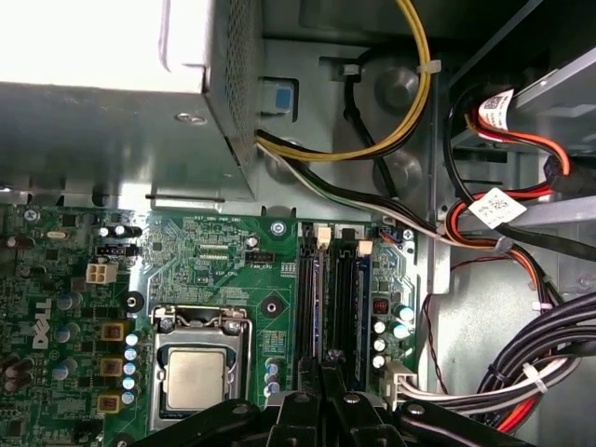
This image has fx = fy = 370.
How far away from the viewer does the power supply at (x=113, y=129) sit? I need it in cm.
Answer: 8.6 centimetres
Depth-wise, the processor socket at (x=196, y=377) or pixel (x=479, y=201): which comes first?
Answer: Pixel (x=479, y=201)
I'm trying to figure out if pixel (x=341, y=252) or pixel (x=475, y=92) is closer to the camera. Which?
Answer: Pixel (x=475, y=92)
